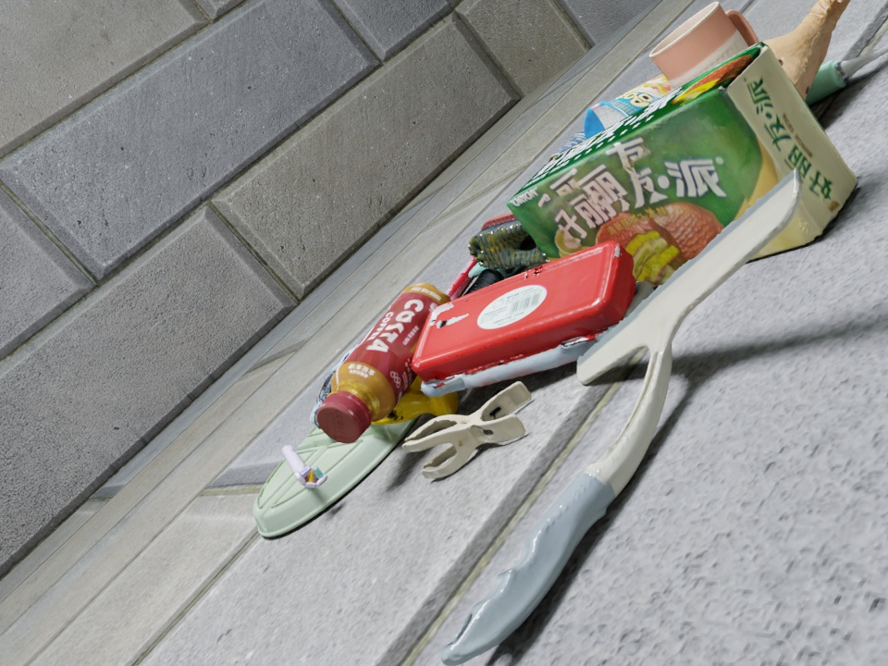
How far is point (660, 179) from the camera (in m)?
0.581
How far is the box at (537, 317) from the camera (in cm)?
66.5
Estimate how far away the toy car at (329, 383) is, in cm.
86.2
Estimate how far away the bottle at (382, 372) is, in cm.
72.8
